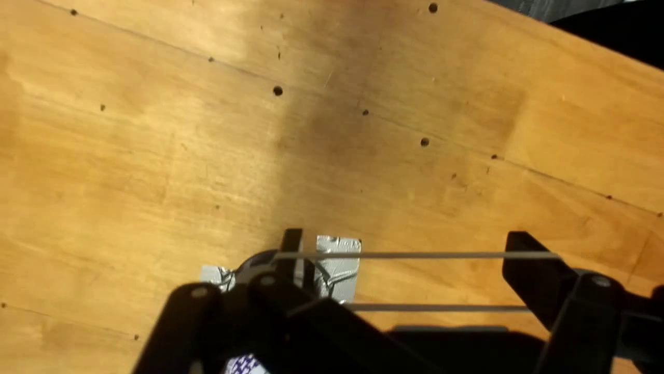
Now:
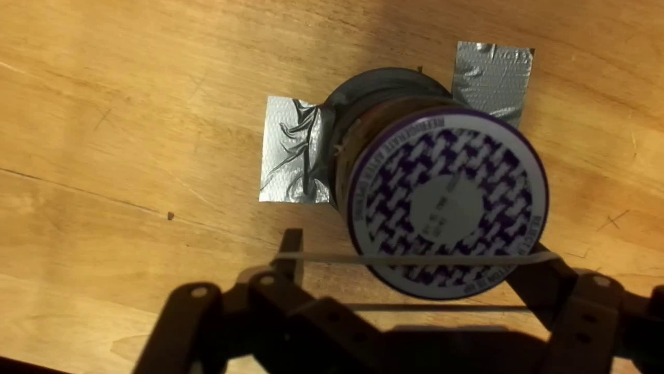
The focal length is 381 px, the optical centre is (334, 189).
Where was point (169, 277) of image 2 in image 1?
out of view
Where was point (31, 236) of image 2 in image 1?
[38, 352]
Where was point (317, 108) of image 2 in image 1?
[233, 272]
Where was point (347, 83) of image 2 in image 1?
[251, 258]
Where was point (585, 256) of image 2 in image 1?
hidden
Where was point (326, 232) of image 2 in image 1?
hidden
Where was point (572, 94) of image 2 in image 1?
[386, 264]
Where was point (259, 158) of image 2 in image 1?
hidden
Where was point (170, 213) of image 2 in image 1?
[136, 335]
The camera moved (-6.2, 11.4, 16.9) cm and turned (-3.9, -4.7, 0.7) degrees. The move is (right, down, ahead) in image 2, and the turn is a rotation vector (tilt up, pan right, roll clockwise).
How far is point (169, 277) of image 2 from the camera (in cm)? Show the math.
Same point in image 1: out of view, so can't triangulate
Depth by eye ≈ 27.8 cm
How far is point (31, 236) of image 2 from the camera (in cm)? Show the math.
Same point in image 1: (38, 352)
Lens distortion: small
With the camera's turn undone = (38, 352) rotated by (3.9, 4.7, -0.7) degrees = (93, 317)
Disparity in y = 317 - 236 = 81 px
Pixels from centre = 317 - 189 = 128 px
Depth = (focal length × move down - pixels from centre × move ahead) / disparity = (381 × 11.4 - 128 × 16.9) / 81 = (4343.4 - 2163.2) / 81 = 2180.2 / 81 = 26.9 cm
